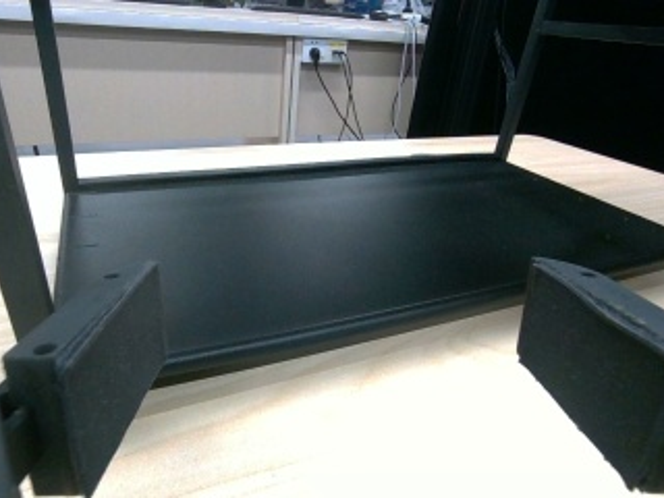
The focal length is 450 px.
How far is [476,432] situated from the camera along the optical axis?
189mm

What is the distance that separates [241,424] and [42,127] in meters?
1.271

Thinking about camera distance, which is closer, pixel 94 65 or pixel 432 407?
pixel 432 407

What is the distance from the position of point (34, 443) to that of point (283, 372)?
150mm

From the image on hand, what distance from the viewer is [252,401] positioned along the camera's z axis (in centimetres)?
18.9

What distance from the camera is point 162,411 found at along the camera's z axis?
178 mm

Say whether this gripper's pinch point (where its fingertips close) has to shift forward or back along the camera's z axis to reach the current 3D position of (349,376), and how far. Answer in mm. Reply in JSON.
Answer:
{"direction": "forward", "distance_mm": 95}

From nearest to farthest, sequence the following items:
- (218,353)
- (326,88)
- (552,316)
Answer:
(552,316) → (218,353) → (326,88)

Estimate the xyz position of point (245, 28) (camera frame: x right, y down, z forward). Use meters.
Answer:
(-0.244, -0.625, 1.259)

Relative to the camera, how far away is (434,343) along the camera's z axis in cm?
23.9

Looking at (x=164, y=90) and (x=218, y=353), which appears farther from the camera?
(x=164, y=90)

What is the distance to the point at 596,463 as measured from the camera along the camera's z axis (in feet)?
0.599

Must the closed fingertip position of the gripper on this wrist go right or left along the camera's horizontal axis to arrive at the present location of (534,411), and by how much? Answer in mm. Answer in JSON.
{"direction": "right", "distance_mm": 86}

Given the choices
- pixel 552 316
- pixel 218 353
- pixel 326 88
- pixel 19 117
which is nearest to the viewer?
pixel 552 316

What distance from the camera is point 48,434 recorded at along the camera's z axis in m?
0.062

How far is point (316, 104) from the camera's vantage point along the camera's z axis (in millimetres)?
1497

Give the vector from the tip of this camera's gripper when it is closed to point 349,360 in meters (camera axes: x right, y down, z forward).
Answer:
(0.005, 0.046, 0.106)

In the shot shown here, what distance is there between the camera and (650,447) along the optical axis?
0.069m

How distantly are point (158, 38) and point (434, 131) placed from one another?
2.803 ft

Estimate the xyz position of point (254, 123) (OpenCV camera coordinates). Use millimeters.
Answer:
(-248, -398, 1419)

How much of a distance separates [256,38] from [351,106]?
0.413 metres

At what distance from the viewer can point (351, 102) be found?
61.56 inches

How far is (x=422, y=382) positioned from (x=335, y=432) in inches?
2.06

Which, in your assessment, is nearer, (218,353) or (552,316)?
(552,316)

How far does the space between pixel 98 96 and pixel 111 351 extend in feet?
4.315

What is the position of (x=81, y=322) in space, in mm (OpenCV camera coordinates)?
(-39, 12, 68)

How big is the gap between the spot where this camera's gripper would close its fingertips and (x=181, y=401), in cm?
11.1
